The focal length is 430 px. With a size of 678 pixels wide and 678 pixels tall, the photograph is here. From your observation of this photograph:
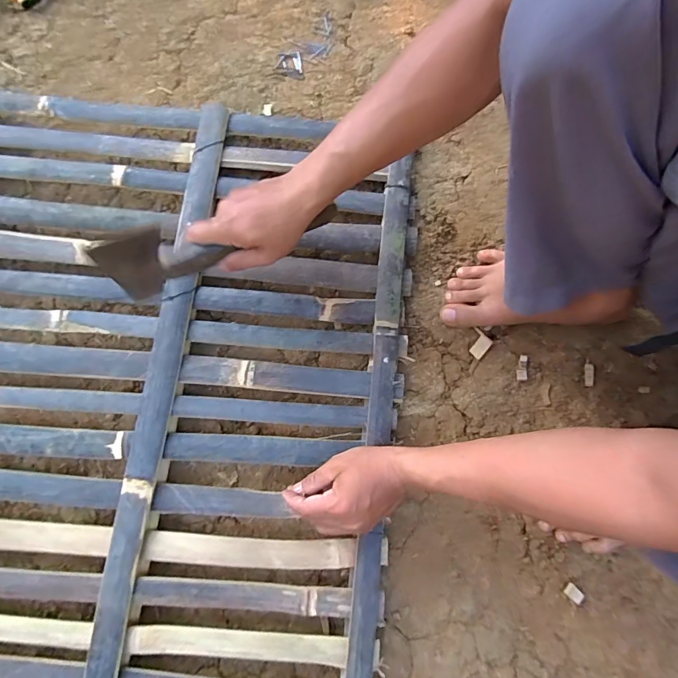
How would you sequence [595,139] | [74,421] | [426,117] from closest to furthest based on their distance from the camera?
[595,139]
[426,117]
[74,421]

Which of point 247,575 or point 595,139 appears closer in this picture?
point 595,139

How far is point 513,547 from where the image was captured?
1.784 feet

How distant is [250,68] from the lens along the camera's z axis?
65.0 centimetres

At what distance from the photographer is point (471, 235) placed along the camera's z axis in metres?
0.598

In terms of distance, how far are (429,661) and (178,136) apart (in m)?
0.763

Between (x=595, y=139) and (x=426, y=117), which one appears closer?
(x=595, y=139)

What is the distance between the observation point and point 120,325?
1.773 feet

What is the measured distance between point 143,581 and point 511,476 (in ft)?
1.352

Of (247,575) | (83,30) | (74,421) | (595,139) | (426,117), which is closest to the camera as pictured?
(595,139)

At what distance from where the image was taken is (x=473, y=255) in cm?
59.3

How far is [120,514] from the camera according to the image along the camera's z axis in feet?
1.582

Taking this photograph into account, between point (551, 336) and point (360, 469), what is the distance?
326mm

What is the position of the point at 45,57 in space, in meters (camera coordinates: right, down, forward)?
(-0.453, -0.435, 0.661)

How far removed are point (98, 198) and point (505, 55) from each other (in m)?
0.571

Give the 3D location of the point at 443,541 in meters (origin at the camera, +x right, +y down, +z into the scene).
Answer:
(0.130, 0.252, 0.531)

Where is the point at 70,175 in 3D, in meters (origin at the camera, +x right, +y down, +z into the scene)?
(-0.363, -0.221, 0.577)

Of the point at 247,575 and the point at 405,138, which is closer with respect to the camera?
the point at 405,138

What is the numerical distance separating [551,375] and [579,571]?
248 mm

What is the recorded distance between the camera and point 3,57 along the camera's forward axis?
2.175ft

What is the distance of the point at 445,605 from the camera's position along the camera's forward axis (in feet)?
1.712

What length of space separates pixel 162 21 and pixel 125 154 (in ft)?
0.856

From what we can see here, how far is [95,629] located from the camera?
1.519ft
